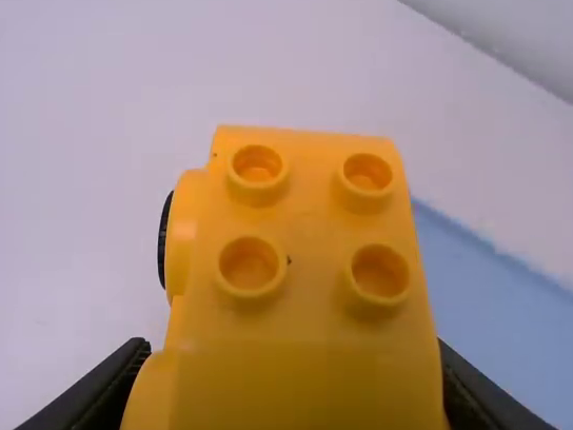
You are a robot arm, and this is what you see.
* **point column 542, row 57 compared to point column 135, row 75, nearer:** point column 135, row 75
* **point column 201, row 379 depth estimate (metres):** 0.052
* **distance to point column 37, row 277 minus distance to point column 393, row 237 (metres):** 0.155
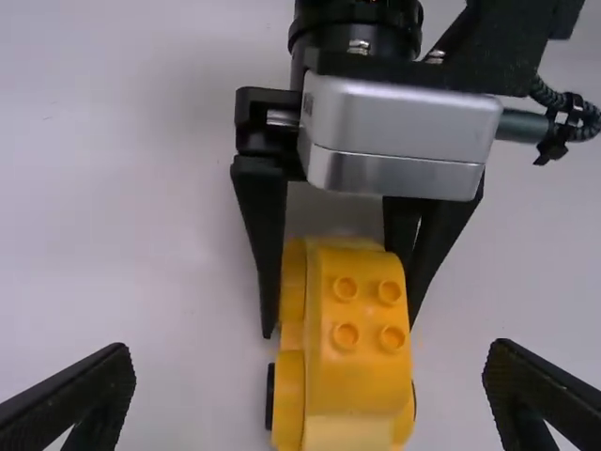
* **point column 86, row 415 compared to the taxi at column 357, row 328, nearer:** point column 86, row 415
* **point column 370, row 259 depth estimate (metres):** 0.147
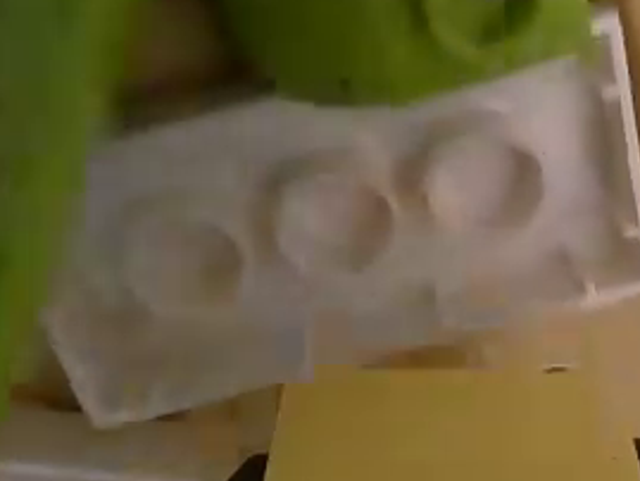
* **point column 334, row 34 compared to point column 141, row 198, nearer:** point column 334, row 34
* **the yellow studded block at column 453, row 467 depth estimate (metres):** 0.080
